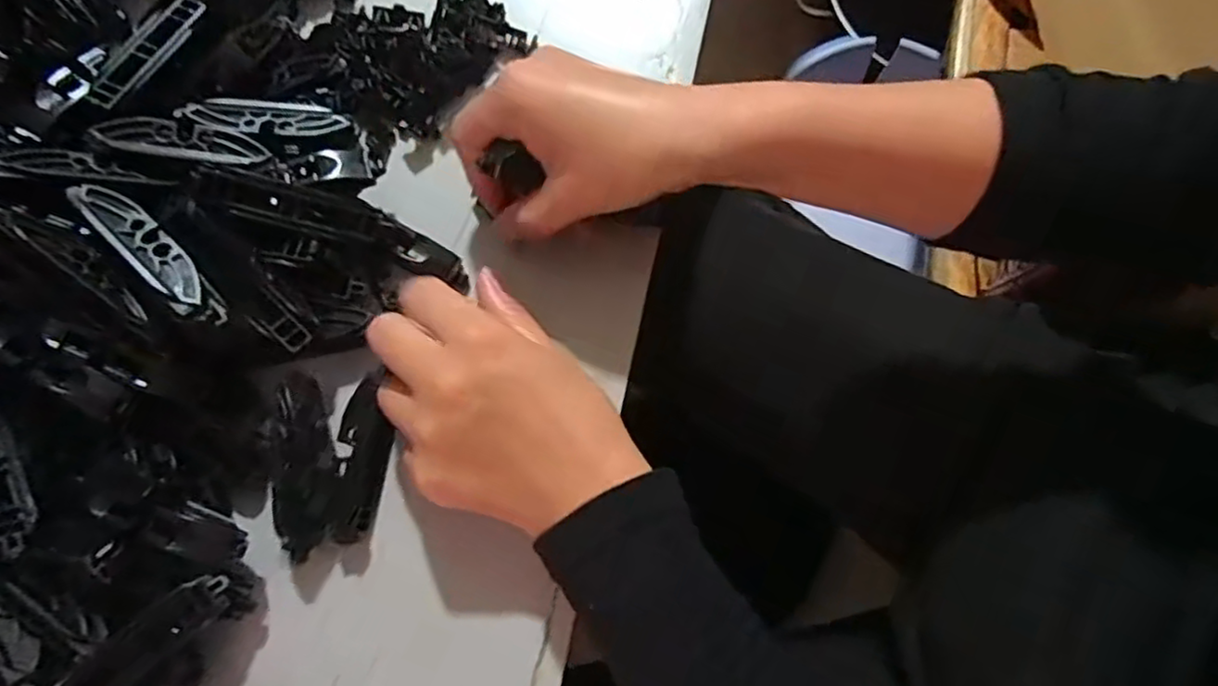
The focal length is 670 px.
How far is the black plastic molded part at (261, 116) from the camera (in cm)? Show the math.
Edge pixels: (173, 111), (352, 124)
True size ≈ 8.7 cm
Size in pixels = √((352 − 173)² + (124 − 111)²) = 179 px
Distance = focal length × true size / size in pixels = 670 × 8.7 / 179 = 32.6 cm
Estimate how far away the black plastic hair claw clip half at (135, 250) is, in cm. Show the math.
Edge pixels: (82, 184), (202, 304)
True size ≈ 6.7 cm
Size in pixels = √((202 − 82)² + (304 − 184)²) = 170 px
Distance = focal length × true size / size in pixels = 670 × 6.7 / 170 = 26.4 cm
